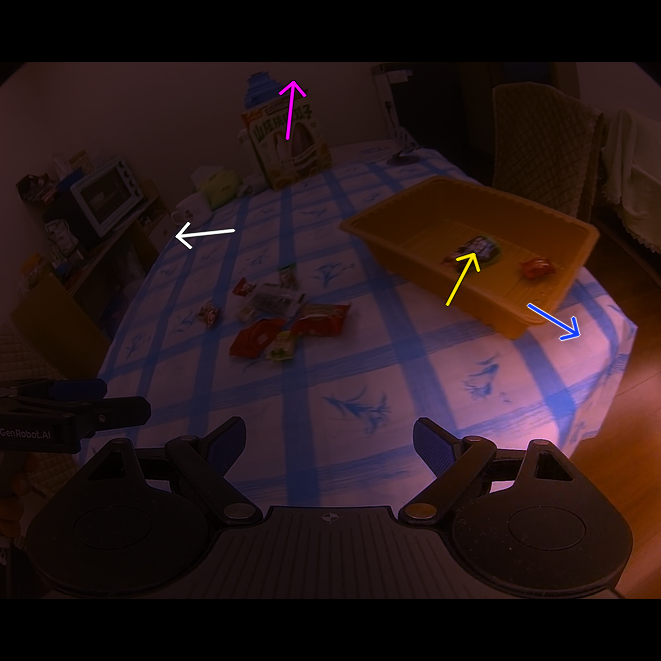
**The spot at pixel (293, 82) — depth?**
around 99.8 cm

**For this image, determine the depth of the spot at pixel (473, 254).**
around 33.9 cm

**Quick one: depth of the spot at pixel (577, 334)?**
around 24.9 cm

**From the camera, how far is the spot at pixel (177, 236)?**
around 78.0 cm

